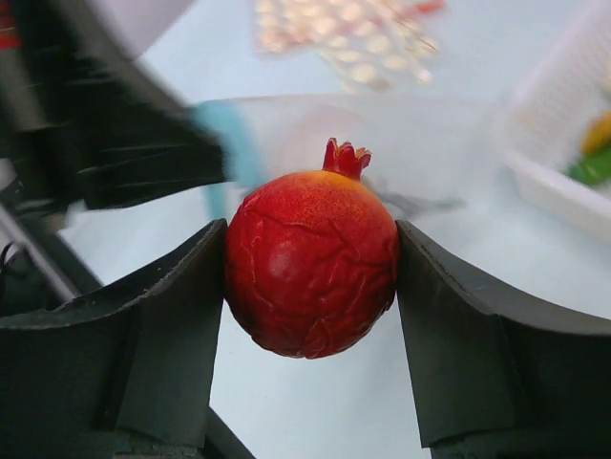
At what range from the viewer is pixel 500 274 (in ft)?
1.106

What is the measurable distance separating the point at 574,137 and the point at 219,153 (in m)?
0.353

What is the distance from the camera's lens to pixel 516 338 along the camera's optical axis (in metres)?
0.062

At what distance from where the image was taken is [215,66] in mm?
604

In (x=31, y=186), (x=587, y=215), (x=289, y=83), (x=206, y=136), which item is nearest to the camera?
(x=31, y=186)

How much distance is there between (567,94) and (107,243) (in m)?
0.533

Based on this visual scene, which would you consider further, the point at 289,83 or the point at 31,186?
the point at 289,83

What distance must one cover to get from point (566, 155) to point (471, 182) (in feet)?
0.293

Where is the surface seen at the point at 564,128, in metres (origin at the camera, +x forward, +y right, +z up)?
(0.377, 0.253, 0.045)

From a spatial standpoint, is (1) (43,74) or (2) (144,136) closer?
(1) (43,74)

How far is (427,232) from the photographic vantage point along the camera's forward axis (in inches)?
14.90

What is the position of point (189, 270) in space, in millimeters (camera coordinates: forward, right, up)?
(102, -32, -24)

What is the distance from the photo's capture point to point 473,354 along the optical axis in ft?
0.250

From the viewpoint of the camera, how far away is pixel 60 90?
15.2 cm

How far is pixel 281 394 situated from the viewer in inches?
13.26

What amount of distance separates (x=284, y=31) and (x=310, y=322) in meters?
0.546

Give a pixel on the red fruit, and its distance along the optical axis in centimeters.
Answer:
[312, 261], 11.3 centimeters

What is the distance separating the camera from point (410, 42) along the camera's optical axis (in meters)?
0.515
